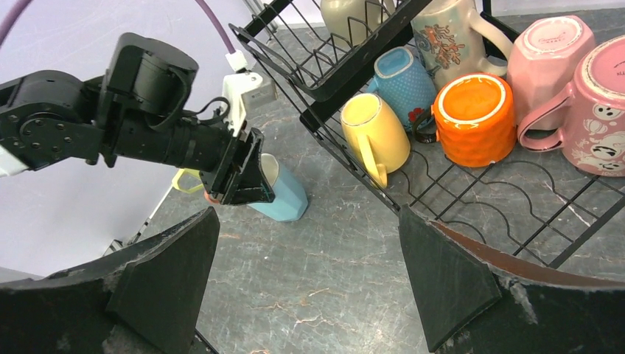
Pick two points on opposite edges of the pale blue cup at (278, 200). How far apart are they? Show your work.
Actual size: about 8.4 cm
Edge pixels: (274, 219), (287, 169)
Apparent size = sqrt((287 - 274)^2 + (219 - 169)^2) = 52 px
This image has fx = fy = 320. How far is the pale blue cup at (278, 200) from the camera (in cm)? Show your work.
Distance from the camera = focal length * actual size / apparent size = 320 * 8.4 / 52 = 51.7 cm
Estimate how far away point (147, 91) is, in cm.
28.3
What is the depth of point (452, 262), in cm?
9.2
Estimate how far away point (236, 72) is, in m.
0.371
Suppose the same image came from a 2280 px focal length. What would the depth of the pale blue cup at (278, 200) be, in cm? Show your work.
Distance from the camera = focal length * actual size / apparent size = 2280 * 8.4 / 52 = 368.3 cm
